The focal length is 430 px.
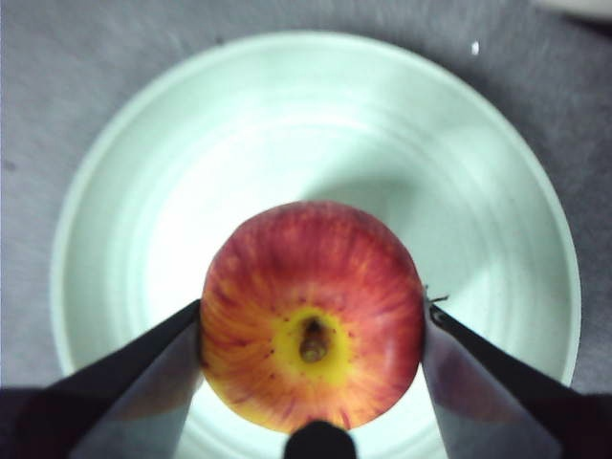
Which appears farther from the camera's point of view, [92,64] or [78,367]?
[92,64]

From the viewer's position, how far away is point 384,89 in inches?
6.34

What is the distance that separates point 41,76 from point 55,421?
0.649 feet

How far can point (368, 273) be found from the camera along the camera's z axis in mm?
110

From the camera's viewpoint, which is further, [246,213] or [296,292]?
[246,213]

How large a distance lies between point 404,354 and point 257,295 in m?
0.041

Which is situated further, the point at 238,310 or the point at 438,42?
the point at 438,42

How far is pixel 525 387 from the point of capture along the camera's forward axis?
84 millimetres

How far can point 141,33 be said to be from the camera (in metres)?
0.196

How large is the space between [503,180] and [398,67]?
5.7 cm

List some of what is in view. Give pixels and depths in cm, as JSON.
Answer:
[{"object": "green plate", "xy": [459, 143], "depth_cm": 16.7}]

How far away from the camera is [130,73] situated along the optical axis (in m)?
0.197

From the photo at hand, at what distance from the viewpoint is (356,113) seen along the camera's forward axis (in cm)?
17.1

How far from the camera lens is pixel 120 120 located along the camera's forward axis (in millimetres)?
171

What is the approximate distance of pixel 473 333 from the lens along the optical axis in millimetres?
109

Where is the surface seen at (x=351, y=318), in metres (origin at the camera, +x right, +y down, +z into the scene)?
(0.010, 0.023, 0.110)

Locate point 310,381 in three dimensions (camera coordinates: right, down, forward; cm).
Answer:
(-0.1, 4.0, 11.2)

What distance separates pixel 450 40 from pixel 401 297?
0.114 metres
